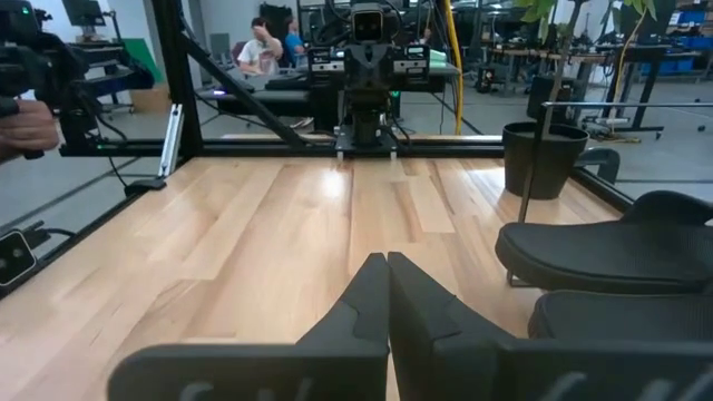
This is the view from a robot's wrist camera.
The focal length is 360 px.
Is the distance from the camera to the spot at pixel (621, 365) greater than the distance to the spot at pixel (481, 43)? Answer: no
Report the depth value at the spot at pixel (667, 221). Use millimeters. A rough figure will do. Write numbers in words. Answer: three hundred nine millimetres
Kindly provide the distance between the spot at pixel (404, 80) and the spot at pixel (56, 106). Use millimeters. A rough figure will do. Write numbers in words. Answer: six hundred ninety-two millimetres
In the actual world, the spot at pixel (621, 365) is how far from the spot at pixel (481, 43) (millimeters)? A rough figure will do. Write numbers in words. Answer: six thousand ninety-eight millimetres
